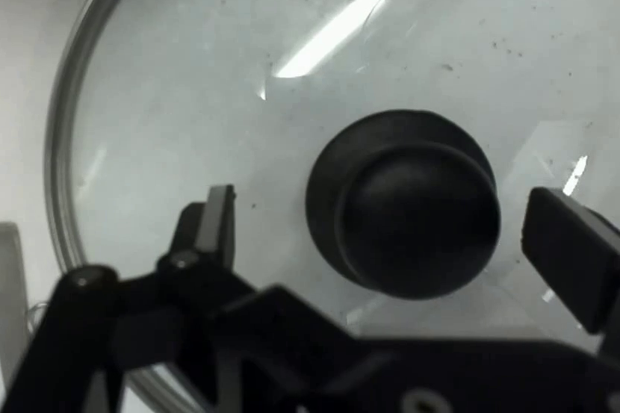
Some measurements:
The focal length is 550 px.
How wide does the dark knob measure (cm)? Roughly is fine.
7
